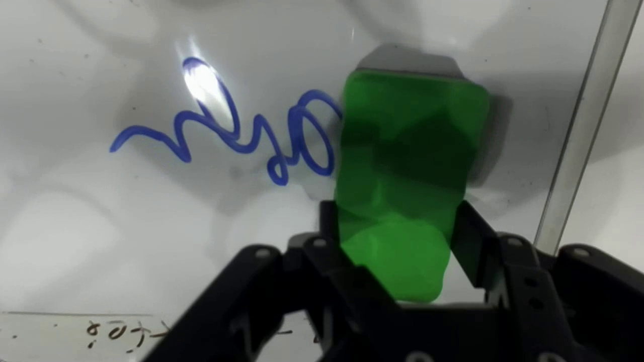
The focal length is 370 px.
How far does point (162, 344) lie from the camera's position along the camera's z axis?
8.2 cm

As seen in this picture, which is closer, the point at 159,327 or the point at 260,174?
the point at 260,174

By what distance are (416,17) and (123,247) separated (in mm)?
194

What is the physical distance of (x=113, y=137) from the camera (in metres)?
0.181

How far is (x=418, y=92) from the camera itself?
135 millimetres

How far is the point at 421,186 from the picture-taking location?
0.148 m

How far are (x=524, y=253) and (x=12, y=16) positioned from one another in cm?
22.2

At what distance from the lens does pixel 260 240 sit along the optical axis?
0.205 meters

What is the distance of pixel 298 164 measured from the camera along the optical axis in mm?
184

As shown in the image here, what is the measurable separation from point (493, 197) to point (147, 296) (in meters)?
0.207

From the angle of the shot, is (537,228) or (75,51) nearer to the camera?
(75,51)

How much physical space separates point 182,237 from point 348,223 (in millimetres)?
103

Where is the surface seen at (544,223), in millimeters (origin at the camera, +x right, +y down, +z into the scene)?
(115, 22, 193)

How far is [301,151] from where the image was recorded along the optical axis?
7.13 inches

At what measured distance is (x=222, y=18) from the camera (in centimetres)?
15.7

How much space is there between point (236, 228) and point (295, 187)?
0.138ft

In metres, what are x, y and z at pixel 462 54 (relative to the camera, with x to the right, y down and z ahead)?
(0.060, -0.055, 0.159)

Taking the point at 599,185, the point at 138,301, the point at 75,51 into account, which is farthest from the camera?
the point at 138,301

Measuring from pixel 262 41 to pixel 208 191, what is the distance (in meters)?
0.081

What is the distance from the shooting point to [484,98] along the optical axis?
13.6cm

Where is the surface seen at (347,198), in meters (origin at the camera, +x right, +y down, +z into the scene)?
(0.010, 0.007, 0.152)

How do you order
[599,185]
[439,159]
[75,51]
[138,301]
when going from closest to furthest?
[439,159]
[75,51]
[599,185]
[138,301]

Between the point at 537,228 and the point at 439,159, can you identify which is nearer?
the point at 439,159
